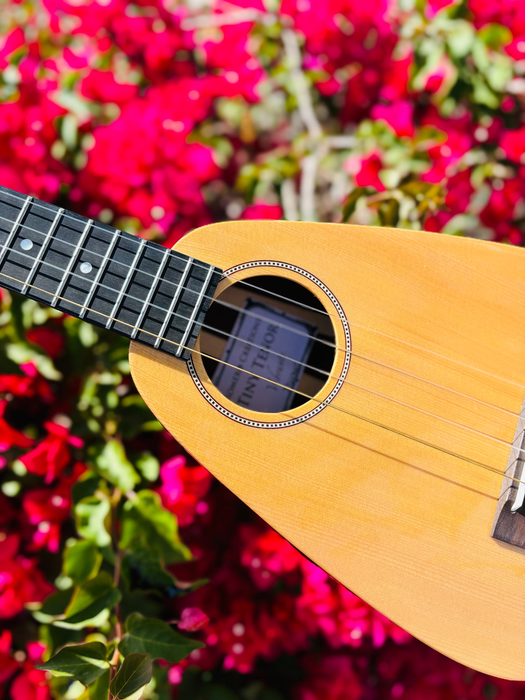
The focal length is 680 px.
**Judging from the image, how far is the green leaf seen at (155, 640) from the decorative soundhole ring seen at (339, 381), in centimeters? No need to be exact.**
15 centimetres

**farther from camera: the green leaf seen at (155, 640) than the paper label inside soundhole seen at (265, 358)?**
no

**I want to know how far the fret wire seen at (194, 311) is from the paper label inside soundhole seen at (265, 358). In centimeters, please. No need to be exact.**
6 centimetres

**Compute the depth difference, the spot at (93, 101) minus the spot at (524, 423). In centimeters, please. No need to be exact.**
10 centimetres

**depth from camera for the fret wire seen at (194, 311)
In centimeters, please. No need to be exact.**
34 centimetres

**For this photo, is the spot at (519, 445) or the spot at (11, 110) closer to the camera?**
the spot at (519, 445)

